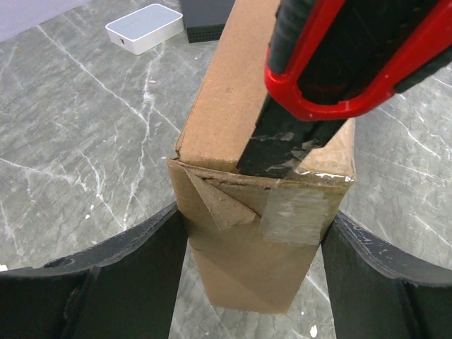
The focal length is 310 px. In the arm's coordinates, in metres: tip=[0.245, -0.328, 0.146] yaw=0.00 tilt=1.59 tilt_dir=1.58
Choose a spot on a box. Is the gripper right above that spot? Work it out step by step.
Box: at (257, 219)
Spot straight below the gripper: (255, 207)
Error right in the image ≈ 0.001 m
Error up in the image ≈ -0.022 m
Image right, in the arm's axes = (cos(yaw), sin(yaw)) = (cos(0.00), sin(0.00)) = (1.000, 0.000)
Image up, in the arm's axes = (-sin(yaw), cos(yaw)) = (0.000, 1.000)
Move = error right × image right + error up × image up = 0.001 × (1.000, 0.000) + (-0.022) × (0.000, 1.000) = (0.001, -0.022) m
Target = tip + move = (0.245, -0.328) + (0.001, -0.022) = (0.246, -0.350) m
Distance to move = √(0.001² + (-0.022)²) = 0.022 m
Lined up (within 0.02 m)? 0.022 ≥ 0.02, so no
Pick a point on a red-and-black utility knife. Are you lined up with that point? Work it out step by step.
Red-and-black utility knife: at (355, 49)
Spot straight below the gripper: (255, 207)
Error right in the image ≈ 0.019 m
Error up in the image ≈ -0.029 m (measured in the arm's xy plane; from this camera angle, the point appears above the landing spot)
Image right, in the arm's axes = (cos(yaw), sin(yaw)) = (cos(0.00), sin(0.00)) = (1.000, 0.000)
Image up, in the arm's axes = (-sin(yaw), cos(yaw)) = (0.000, 1.000)
Move = error right × image right + error up × image up = 0.019 × (1.000, 0.000) + (-0.029) × (0.000, 1.000) = (0.019, -0.029) m
Target = tip + move = (0.245, -0.328) + (0.019, -0.029) = (0.264, -0.357) m
Distance to move = √(0.019² + (-0.029)²) = 0.035 m
Lined up (within 0.02 m)? 0.035 ≥ 0.02, so no
